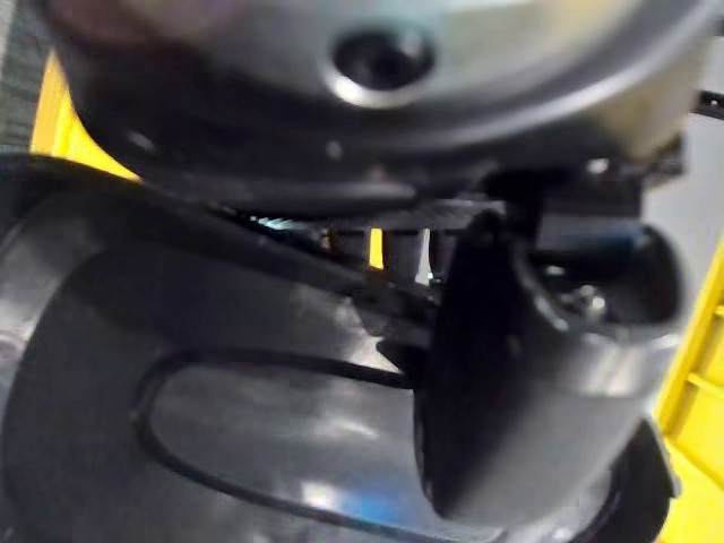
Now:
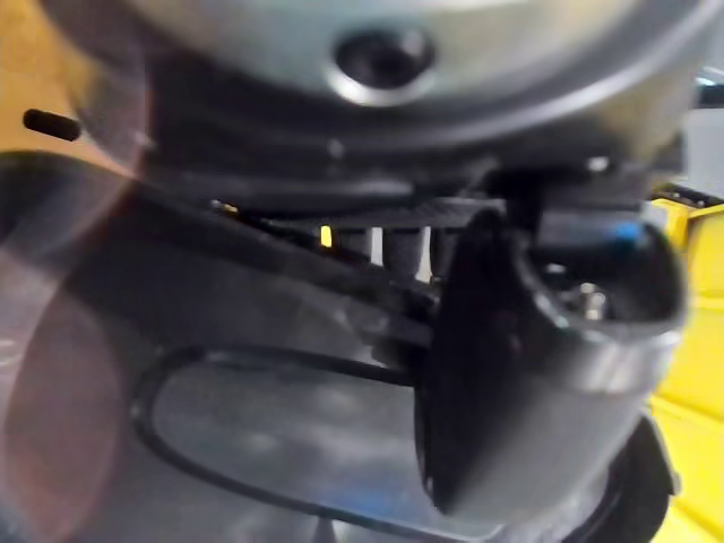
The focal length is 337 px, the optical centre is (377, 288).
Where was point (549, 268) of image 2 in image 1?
on the gripper
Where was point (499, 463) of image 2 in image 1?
on the gripper
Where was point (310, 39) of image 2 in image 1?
moved
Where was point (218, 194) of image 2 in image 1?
on the gripper
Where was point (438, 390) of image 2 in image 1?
on the gripper
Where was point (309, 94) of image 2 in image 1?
on the gripper
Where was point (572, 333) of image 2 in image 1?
on the gripper
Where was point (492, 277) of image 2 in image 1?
on the gripper
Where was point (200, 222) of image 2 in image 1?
on the gripper
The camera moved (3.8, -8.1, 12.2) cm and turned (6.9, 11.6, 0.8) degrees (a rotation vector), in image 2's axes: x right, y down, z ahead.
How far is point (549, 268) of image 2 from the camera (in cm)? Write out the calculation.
Match in image 1: it moves with the camera, so can't triangulate
Depth by eye ~ 5.3 cm
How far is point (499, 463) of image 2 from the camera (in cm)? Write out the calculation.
Match in image 1: it moves with the camera, so can't triangulate
Depth by eye ~ 6.4 cm
